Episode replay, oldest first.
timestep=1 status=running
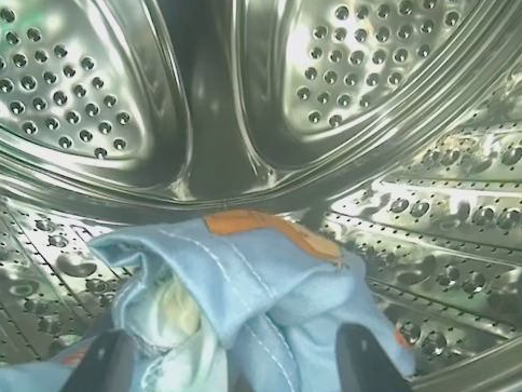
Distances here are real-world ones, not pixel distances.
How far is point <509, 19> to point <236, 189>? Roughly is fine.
23 cm
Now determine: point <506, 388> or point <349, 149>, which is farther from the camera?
point <349, 149>
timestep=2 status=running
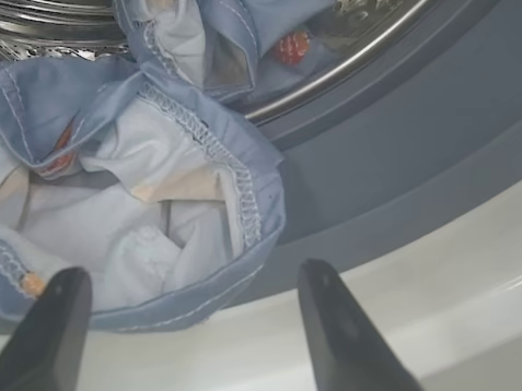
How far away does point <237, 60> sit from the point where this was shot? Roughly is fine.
22 cm
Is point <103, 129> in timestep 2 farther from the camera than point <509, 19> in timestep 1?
no
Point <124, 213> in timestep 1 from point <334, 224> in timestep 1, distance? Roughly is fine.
16 cm
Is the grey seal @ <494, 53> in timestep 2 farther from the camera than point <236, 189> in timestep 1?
no
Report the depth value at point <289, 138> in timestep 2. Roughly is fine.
22 cm
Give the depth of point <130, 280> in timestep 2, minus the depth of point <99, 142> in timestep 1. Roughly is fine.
-25 cm
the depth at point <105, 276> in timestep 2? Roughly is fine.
16 cm
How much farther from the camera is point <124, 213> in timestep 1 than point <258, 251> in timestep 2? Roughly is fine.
25 cm
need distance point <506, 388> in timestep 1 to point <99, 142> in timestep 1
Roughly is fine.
34 cm
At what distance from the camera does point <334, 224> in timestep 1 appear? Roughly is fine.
40 cm
